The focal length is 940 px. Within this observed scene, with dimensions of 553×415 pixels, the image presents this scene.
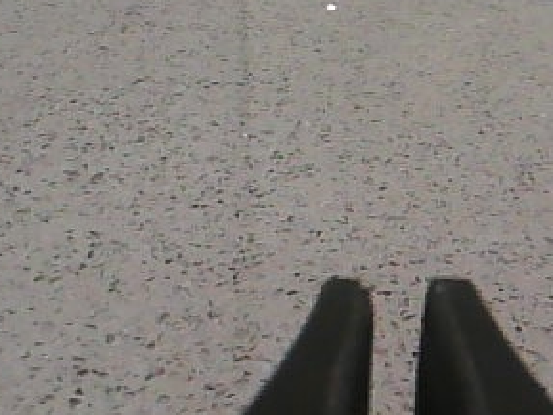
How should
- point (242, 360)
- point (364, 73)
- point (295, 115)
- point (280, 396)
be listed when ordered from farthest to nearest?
point (364, 73)
point (295, 115)
point (242, 360)
point (280, 396)

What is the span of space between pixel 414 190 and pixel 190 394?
110 mm

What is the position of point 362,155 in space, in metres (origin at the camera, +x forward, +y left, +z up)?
(0.326, -0.029, 0.018)

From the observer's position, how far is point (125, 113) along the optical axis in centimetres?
34.9

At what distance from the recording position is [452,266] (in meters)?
0.273

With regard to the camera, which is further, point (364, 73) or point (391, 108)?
point (364, 73)

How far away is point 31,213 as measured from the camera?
0.965ft

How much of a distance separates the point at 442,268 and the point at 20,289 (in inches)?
4.48

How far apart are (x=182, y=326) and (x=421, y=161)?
0.112 metres

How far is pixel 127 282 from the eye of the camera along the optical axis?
0.266 metres

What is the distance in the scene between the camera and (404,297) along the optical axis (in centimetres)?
26.1

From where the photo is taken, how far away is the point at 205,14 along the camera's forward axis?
1.429ft

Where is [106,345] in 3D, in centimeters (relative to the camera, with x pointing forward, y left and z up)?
(24.5, 4.1, -3.3)

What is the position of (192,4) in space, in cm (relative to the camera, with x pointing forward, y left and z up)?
(44.7, 4.0, 9.6)

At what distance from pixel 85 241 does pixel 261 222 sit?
0.050 metres

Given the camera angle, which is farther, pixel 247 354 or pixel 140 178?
pixel 140 178

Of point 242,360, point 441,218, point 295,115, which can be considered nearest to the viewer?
point 242,360

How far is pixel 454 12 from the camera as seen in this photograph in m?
0.450

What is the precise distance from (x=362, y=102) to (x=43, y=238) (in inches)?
5.31

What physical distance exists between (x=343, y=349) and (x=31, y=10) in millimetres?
372

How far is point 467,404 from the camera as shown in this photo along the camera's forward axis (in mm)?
86

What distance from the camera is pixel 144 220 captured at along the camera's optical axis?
0.291 metres

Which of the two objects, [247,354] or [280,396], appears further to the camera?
[247,354]
